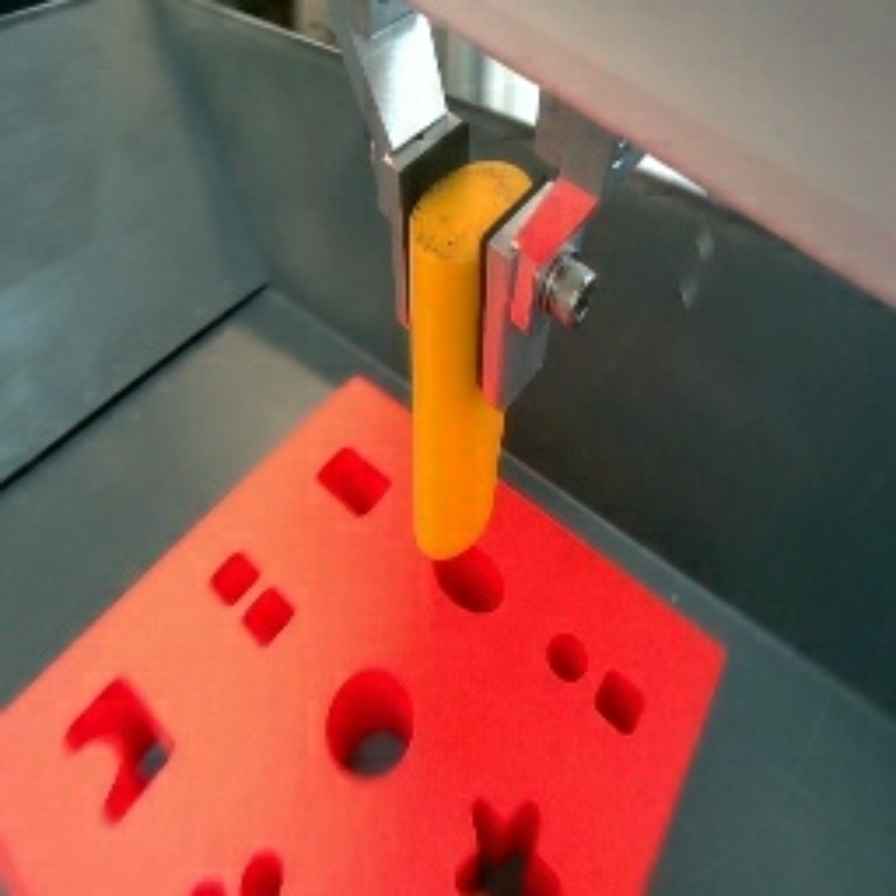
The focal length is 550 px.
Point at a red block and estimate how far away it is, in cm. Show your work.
Location: (295, 698)
Opposite edges: (82, 638), (708, 638)
Span in pixels = 708 − 82 = 626 px
Real span ≈ 28.2 cm
Distance = focal length × real span ÷ span in pixels = 550 × 28.2 ÷ 626 = 24.8 cm
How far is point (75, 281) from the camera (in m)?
0.387
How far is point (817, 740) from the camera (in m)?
0.273
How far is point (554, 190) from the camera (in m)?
0.109
